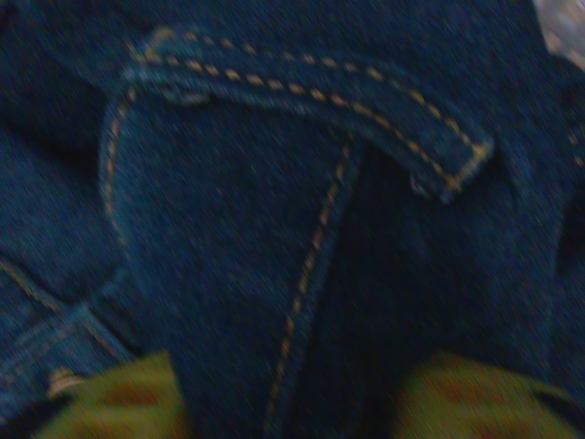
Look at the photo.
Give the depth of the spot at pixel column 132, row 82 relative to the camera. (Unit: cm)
6.4
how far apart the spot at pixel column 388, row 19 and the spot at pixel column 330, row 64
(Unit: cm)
1.5
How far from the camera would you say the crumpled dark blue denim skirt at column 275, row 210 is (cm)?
6.4
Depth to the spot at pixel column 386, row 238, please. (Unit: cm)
6.6
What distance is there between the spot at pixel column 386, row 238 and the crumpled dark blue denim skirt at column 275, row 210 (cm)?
2.1
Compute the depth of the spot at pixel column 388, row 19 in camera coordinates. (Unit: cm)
6.5
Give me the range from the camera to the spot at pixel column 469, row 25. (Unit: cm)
7.0
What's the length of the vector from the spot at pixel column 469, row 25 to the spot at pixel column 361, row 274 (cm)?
5.4
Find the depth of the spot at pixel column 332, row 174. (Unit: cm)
6.2
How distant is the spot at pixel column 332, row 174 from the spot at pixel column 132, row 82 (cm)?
3.9
